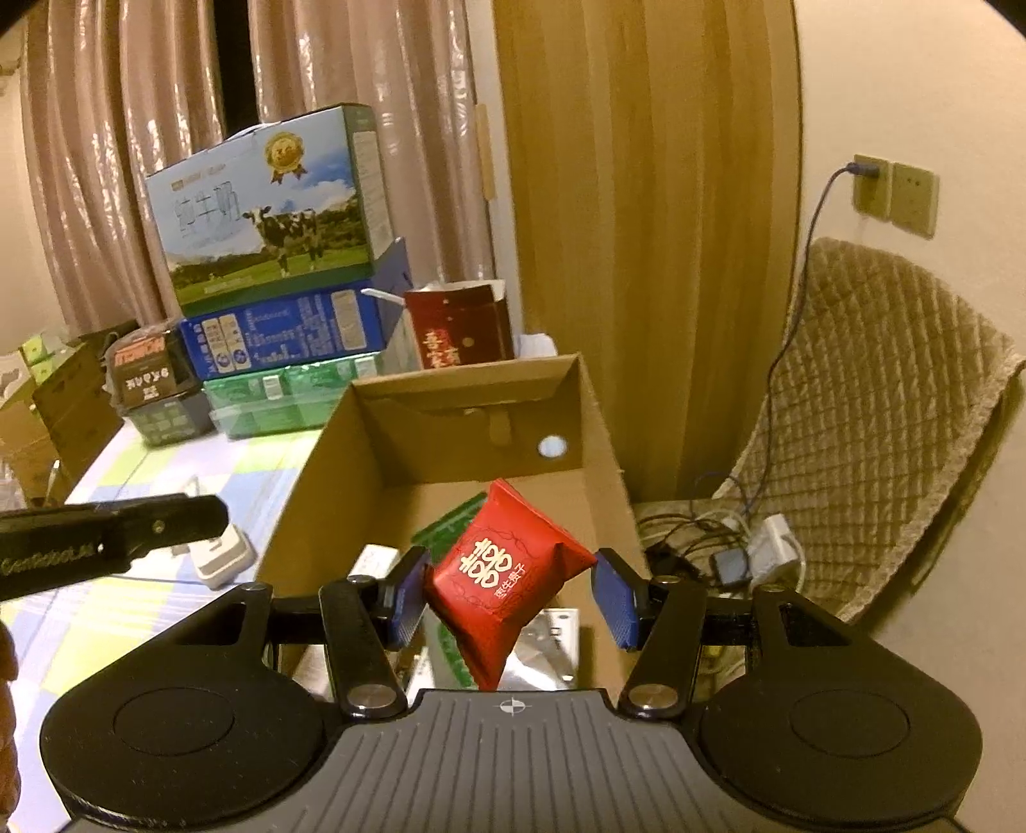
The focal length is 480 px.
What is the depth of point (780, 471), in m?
0.684
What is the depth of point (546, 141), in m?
0.549
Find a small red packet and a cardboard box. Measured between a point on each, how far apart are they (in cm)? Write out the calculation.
Small red packet: pixel (511, 559), depth ~ 12.6 cm
Cardboard box: pixel (254, 215), depth ~ 40.9 cm
Gap across the image ~ 37.9 cm
Depth gap = 40.9 - 12.6 = 28.3 cm
Straight-line distance = sqrt(gap across the image**2 + depth gap**2) = sqrt(37.9**2 + 28.3**2) = 47.3 cm
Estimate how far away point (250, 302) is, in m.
0.470
